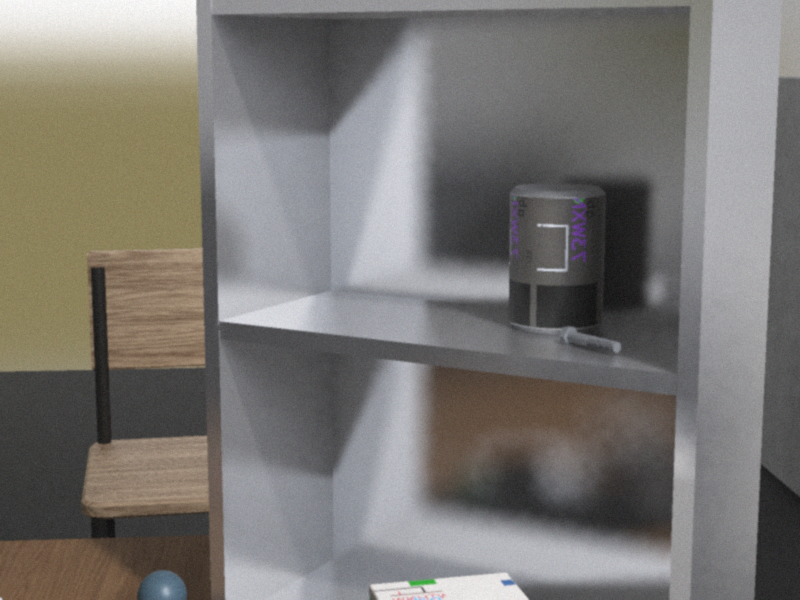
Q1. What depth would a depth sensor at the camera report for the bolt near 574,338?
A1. about 101.6 cm

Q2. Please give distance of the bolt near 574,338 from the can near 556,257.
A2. about 7.0 cm

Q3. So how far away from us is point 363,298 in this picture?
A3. about 122.0 cm

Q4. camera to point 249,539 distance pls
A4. about 118.2 cm

